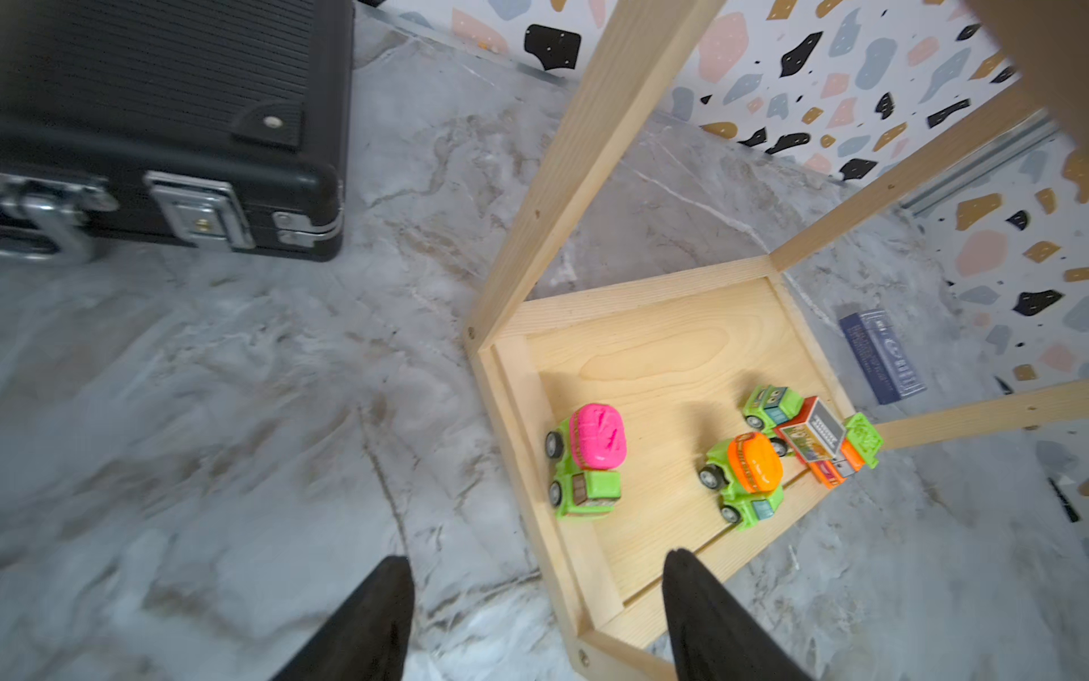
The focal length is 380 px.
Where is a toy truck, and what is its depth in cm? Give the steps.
Position in the image: (587, 443)
Edge pixels: (582, 407), (591, 518)
Apparent size = sqrt((591 - 582)^2 + (518 - 407)^2) = 111 px
Real size ≈ 5.1 cm
Depth = focal length * real size / apparent size = 380 * 5.1 / 111 = 17.5 cm
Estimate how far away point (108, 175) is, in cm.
14.3
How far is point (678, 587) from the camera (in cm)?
8.5
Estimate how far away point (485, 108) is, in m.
0.308
